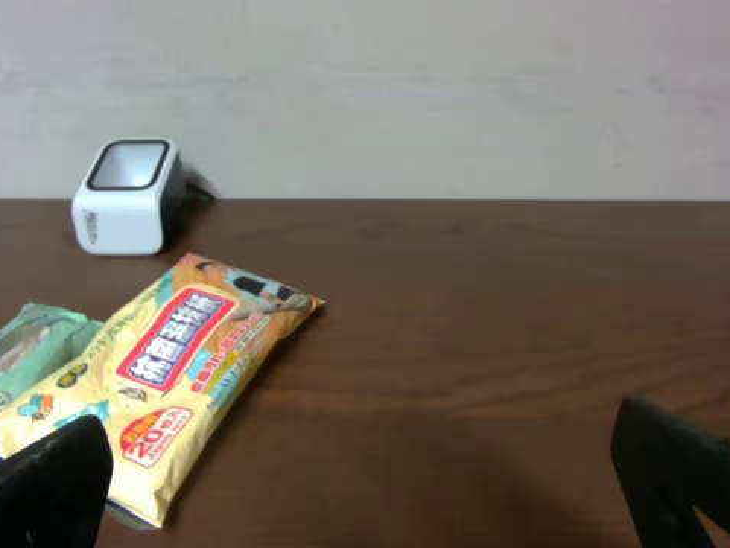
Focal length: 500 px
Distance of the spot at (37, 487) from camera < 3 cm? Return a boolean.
false
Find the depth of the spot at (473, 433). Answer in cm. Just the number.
30.5
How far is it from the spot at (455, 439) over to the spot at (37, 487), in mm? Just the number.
261
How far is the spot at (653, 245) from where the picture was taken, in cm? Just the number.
50.7
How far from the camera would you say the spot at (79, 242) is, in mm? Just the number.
475
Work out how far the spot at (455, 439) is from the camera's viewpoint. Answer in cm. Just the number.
30.1
